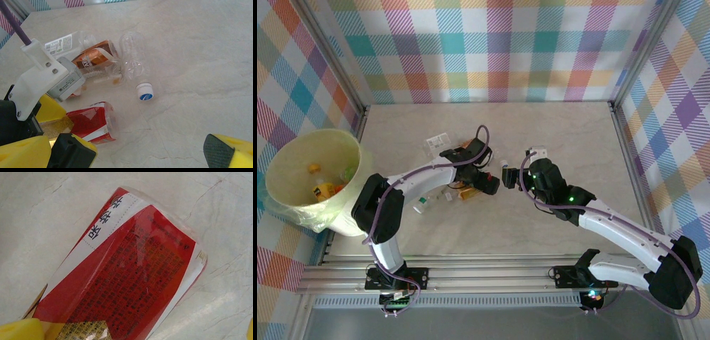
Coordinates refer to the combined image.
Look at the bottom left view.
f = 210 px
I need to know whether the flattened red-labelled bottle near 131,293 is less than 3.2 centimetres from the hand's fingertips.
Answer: Yes
